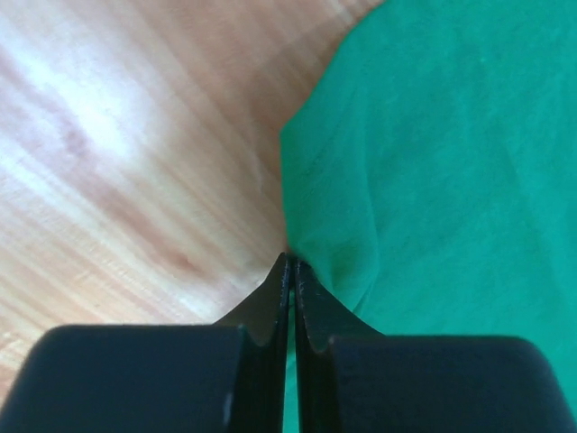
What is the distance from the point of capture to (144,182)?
12.3cm

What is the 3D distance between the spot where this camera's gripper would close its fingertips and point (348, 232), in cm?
2.9

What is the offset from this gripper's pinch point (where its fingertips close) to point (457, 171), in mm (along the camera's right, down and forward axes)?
(76, -42, 11)

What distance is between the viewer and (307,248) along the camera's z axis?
0.149 metres

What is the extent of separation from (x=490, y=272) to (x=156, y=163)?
17.9 cm

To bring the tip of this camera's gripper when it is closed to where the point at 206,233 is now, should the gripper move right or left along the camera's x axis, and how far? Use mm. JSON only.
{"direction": "left", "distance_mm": 33}

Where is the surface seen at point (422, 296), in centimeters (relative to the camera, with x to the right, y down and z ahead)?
(6.7, 4.1, 18.5)

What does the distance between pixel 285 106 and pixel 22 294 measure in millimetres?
117

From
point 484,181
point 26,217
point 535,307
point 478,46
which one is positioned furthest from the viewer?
point 535,307

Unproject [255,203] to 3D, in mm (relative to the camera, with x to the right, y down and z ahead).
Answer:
(-15, -6, 139)

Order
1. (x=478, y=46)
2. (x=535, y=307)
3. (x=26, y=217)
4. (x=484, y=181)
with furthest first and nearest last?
(x=535, y=307)
(x=484, y=181)
(x=478, y=46)
(x=26, y=217)

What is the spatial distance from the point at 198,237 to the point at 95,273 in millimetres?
40

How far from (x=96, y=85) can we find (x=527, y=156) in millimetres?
184

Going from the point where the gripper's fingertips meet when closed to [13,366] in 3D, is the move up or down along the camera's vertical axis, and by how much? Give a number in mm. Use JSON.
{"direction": "down", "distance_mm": 37}

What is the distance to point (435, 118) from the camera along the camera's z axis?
14.6 cm

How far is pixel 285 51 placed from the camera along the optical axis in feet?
0.394

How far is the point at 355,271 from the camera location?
0.161 m

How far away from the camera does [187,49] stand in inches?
4.38

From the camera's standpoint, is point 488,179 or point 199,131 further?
point 488,179

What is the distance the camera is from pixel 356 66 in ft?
0.419

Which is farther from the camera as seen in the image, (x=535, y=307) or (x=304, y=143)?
(x=535, y=307)

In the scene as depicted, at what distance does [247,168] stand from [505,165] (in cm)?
12.3

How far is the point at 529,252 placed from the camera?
19.5 centimetres

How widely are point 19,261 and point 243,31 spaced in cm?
11.0

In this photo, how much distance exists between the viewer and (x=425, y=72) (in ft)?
0.447

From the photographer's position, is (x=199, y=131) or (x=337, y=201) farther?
(x=337, y=201)

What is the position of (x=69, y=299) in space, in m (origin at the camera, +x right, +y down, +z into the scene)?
(-0.085, 0.030, 0.131)
